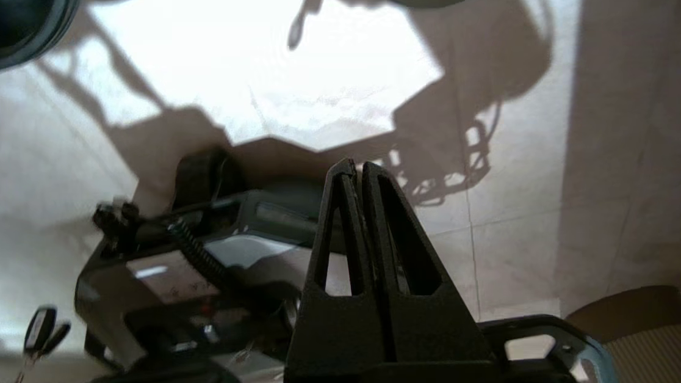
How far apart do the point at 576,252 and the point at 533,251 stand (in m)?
0.099

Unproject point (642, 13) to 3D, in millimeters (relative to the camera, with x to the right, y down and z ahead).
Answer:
(410, -242, 535)

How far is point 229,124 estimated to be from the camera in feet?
2.065

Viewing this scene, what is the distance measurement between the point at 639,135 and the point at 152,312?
0.818m

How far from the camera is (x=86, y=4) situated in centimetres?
50.1

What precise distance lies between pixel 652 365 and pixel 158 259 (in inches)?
39.49

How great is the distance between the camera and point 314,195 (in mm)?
624

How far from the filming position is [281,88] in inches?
23.27

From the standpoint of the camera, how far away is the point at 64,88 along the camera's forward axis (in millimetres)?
575

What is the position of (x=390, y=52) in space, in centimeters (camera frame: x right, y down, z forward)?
(7.0, -20.0, 56.0)

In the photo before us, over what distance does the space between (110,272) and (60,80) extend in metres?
0.314

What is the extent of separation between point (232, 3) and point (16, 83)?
36.1cm

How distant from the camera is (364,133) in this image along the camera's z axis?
649 millimetres

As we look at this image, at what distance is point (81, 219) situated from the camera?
0.755m

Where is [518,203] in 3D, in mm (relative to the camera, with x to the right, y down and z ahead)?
(342, 23, 764)

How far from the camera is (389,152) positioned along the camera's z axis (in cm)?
67.5

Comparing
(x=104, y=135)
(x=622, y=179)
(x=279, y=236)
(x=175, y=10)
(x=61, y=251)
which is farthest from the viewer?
(x=61, y=251)

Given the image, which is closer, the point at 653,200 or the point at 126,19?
the point at 126,19

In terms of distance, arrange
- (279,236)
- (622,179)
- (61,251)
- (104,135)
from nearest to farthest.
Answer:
(279,236) → (104,135) → (622,179) → (61,251)

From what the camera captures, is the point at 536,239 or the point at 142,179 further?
the point at 536,239

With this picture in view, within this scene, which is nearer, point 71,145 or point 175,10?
point 175,10

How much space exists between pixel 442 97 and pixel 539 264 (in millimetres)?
505

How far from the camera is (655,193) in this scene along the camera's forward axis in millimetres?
752
